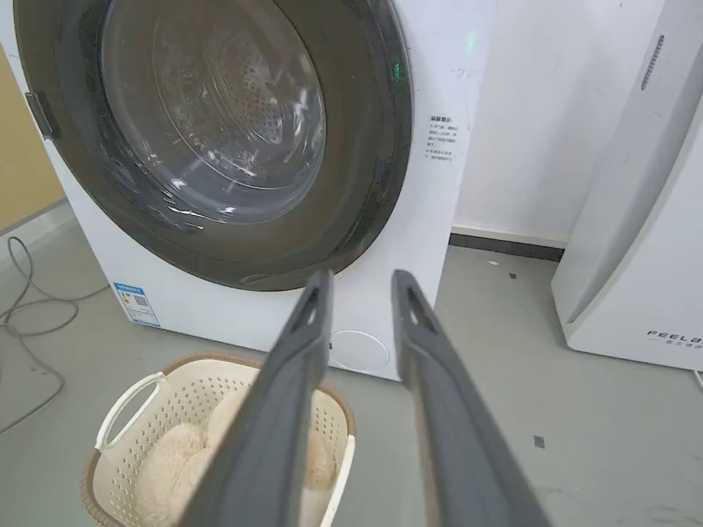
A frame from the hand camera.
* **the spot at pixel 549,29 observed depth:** 66.9 centimetres
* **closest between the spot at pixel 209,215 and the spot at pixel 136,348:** the spot at pixel 209,215
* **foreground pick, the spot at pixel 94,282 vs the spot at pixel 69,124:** the spot at pixel 69,124
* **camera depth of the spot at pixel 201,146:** 51.1 centimetres
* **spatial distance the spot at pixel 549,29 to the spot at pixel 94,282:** 117.0 centimetres
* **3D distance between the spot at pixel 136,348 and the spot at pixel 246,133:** 51.9 centimetres
